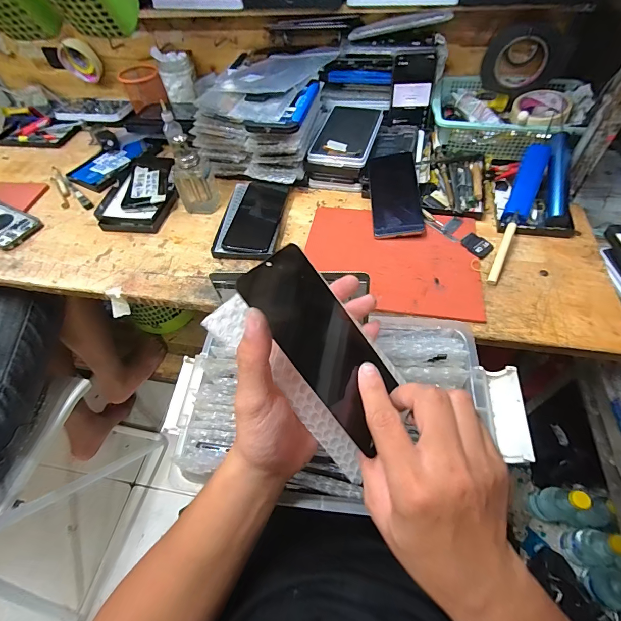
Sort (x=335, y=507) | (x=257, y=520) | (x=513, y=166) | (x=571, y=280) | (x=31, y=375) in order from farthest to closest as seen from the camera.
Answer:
(x=31, y=375)
(x=513, y=166)
(x=571, y=280)
(x=335, y=507)
(x=257, y=520)

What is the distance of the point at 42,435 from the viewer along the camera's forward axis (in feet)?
2.26

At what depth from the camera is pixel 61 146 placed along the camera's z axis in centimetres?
76.0

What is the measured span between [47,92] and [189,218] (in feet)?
1.90

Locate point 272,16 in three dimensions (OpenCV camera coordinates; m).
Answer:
(-0.066, -0.513, 0.605)

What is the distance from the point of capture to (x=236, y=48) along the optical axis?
0.69 m

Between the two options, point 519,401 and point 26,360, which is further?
point 26,360

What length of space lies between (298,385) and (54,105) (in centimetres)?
98.5

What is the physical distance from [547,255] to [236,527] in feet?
1.70

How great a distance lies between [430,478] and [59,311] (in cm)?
74.6

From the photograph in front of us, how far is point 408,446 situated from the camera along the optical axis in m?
0.22

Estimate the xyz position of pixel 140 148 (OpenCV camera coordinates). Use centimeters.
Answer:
(-34.2, -32.6, 69.8)

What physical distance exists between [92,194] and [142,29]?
0.35 m

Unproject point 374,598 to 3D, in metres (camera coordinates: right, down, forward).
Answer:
(0.053, 0.240, 0.289)

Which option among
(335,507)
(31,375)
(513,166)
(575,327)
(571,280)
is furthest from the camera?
(31,375)

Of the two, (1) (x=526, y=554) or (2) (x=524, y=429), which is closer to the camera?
(2) (x=524, y=429)

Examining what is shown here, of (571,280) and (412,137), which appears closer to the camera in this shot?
(571,280)

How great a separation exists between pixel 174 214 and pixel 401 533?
0.57 m

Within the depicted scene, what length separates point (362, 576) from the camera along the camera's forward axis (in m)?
0.31

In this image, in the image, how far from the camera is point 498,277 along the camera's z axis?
468 mm

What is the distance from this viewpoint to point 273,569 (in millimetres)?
334

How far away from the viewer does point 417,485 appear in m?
0.20
